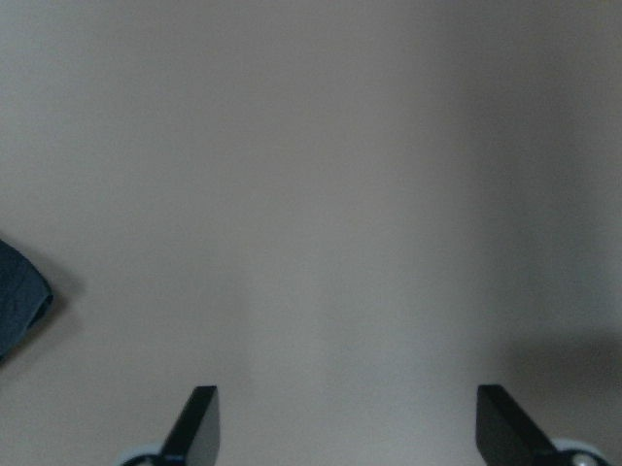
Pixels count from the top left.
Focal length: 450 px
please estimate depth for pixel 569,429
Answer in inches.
9.3 in
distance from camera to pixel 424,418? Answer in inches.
8.9 in
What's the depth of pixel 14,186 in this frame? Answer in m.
0.242 m
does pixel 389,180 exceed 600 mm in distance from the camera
no
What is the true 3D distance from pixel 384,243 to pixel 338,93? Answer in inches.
4.1 in
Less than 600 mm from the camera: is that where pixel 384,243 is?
yes
